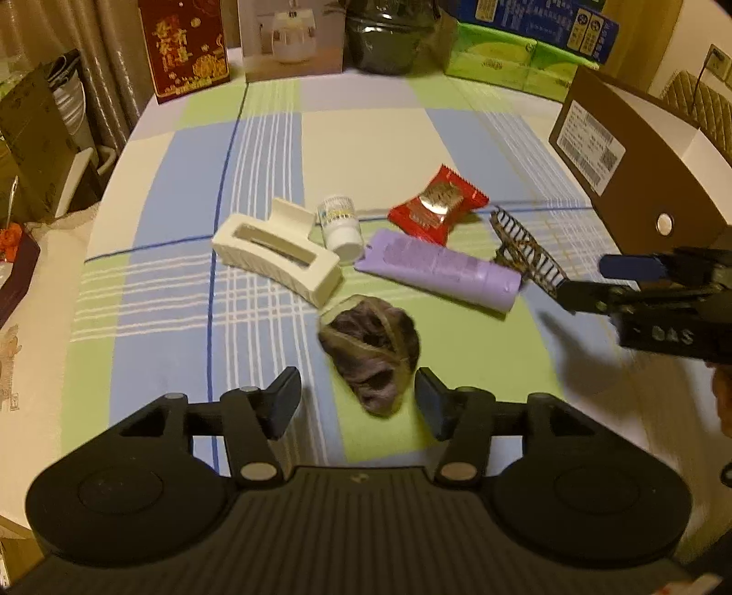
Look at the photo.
closer to camera: point (151, 358) or point (520, 291)?
Point (151, 358)
distance from camera to point (402, 427)? Round it. Spell it out.
Seven inches
Depth check: is point (314, 233) in front of point (316, 59) from the camera's point of view? Answer yes or no.
Yes
Relative to the camera, is point (452, 258) farther off than point (411, 171)? Answer yes or no.
No
